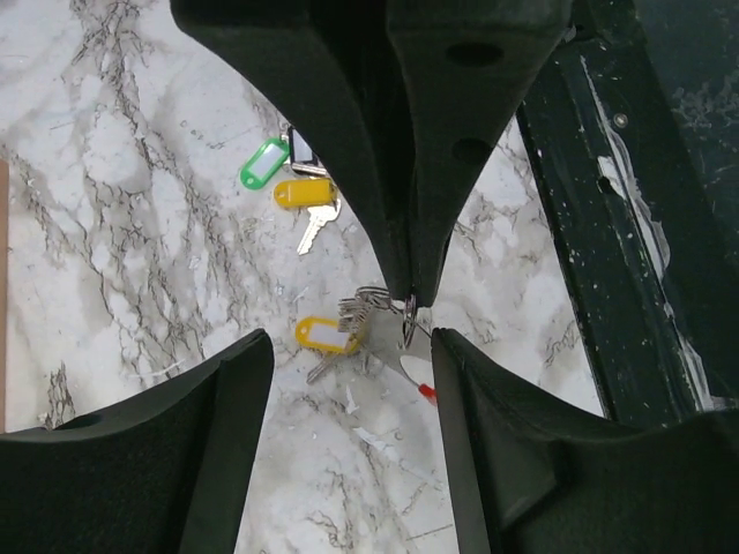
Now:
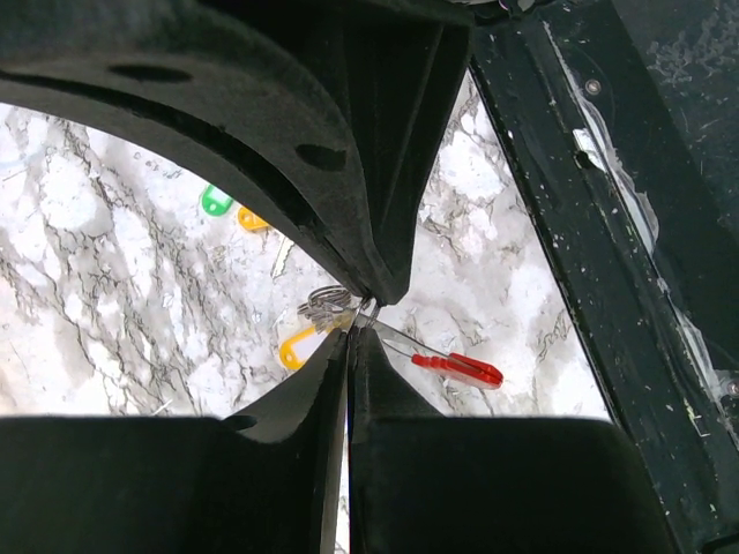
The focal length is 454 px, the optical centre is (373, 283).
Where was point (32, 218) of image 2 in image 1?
[73, 168]
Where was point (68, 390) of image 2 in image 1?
[84, 337]
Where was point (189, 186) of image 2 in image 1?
[230, 158]
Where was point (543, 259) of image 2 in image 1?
[558, 271]
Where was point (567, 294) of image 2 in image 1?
[577, 309]
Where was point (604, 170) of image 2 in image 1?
[623, 197]
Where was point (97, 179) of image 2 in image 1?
[142, 140]
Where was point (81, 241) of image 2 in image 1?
[117, 196]
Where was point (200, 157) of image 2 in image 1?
moved
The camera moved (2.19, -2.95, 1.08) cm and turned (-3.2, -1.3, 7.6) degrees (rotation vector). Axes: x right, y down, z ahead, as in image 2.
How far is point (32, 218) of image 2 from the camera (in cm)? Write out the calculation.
In image 1: (73, 168)
Lens distortion: small
Without the rotation = (73, 168) rotated by (3.2, 1.3, -7.6) degrees = (70, 183)
Shift in x = 70 - 32 = 38 px
Pixels from centre = 70 - 373 = -303 px
Depth = (focal length * move right - pixels from centre * move ahead) / shift = (454 * 2.19 - (-303) * 1.08) / 38 = (994.26 - (-327.24)) / 38 = 1321.5 / 38 = 34.8 cm
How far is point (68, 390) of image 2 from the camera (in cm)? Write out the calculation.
In image 1: (84, 337)
Lens distortion: small
Without the rotation = (84, 337) rotated by (3.2, 1.3, -7.6) degrees = (108, 347)
Shift in y = 347 - 390 = -43 px
Pixels from centre = 347 - 283 = 64 px
Depth = (focal length * move down - pixels from centre * move ahead) / shift = (454 * (-2.95) - 64 * 1.08) / (-43) = (-1339.3 - 69.12) / (-43) = -1408.42 / (-43) = 32.8 cm
